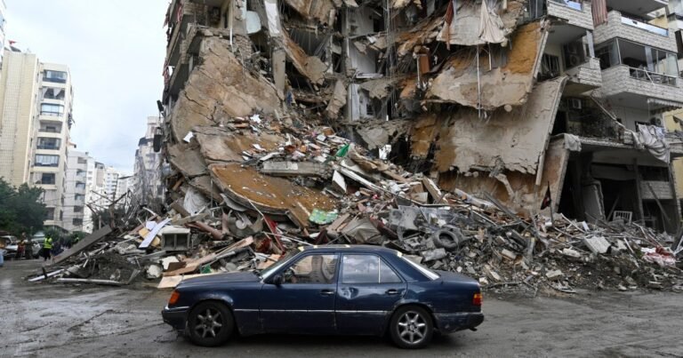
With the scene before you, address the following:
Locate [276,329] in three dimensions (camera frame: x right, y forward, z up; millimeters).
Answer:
(-792, 4742, -1821)

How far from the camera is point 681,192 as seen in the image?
29.3 meters

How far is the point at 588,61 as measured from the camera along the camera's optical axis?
18031mm

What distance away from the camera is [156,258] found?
10.8 m

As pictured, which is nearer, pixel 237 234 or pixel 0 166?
pixel 237 234

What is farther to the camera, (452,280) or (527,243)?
(527,243)

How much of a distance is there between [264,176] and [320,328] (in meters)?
9.19

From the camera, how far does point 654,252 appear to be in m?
12.1

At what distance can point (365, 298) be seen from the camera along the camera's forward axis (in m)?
4.76

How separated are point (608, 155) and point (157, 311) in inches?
869

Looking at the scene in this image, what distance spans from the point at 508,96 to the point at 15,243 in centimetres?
2906

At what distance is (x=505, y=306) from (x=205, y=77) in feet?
46.8

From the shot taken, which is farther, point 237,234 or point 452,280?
point 237,234

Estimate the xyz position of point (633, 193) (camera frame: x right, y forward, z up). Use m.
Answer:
(15.86, 21.25, -0.77)

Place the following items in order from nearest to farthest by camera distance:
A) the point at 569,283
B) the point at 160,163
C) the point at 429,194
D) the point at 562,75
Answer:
the point at 569,283 → the point at 429,194 → the point at 562,75 → the point at 160,163

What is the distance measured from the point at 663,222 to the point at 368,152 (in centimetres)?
1726

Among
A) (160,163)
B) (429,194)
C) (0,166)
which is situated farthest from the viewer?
(0,166)

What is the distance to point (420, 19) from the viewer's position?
21906mm

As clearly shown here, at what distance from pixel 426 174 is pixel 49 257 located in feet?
66.4

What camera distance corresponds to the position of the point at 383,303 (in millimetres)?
4773

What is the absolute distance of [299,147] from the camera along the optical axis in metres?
15.3

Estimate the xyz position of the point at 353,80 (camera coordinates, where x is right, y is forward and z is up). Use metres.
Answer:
(0.73, 23.81, 6.01)

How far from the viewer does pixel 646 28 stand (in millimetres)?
20469
